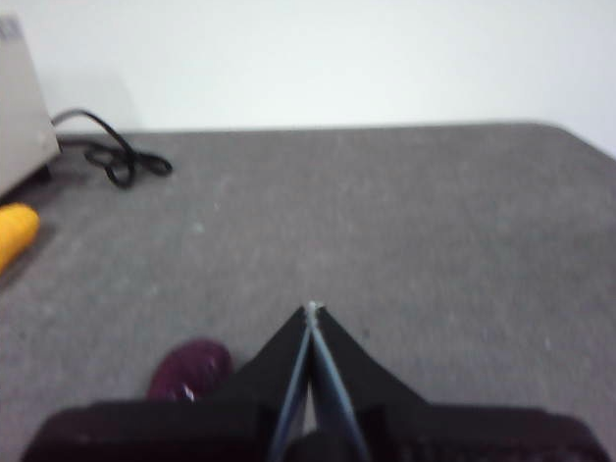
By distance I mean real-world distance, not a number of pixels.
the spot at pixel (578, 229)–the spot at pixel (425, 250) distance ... 16 cm
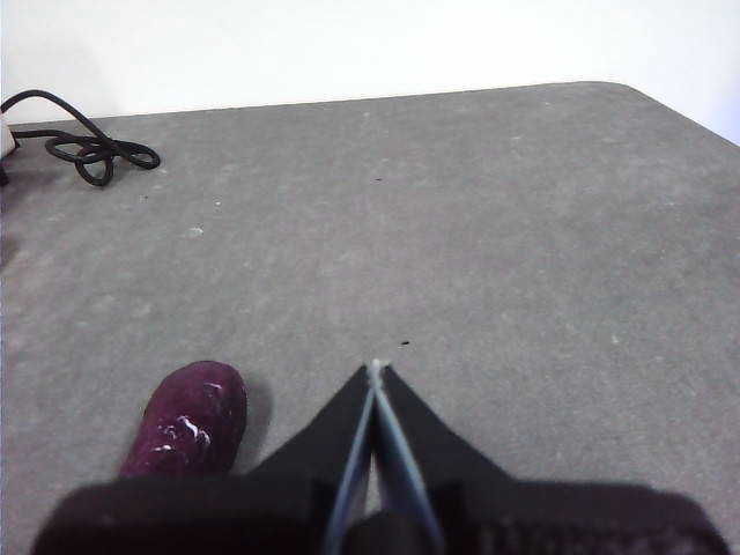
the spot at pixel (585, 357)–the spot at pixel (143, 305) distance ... 28 cm
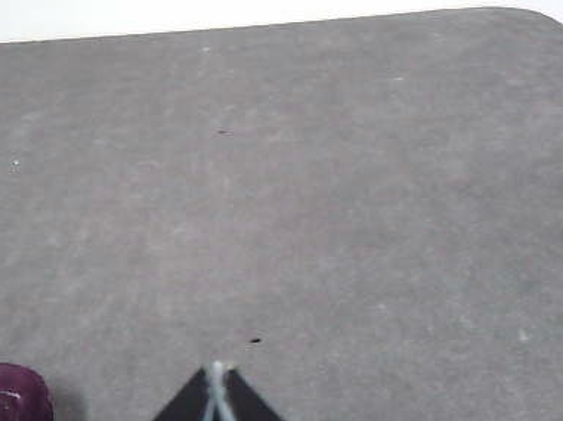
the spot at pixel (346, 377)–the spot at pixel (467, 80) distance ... 38 cm
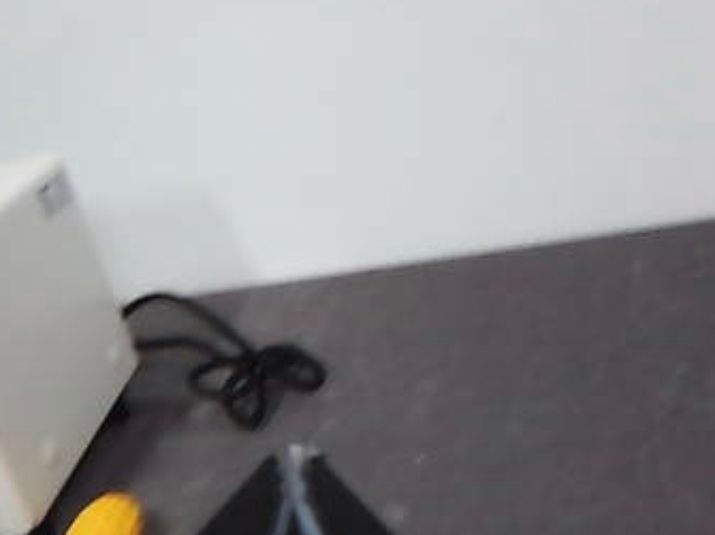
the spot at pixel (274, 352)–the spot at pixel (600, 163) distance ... 31 cm
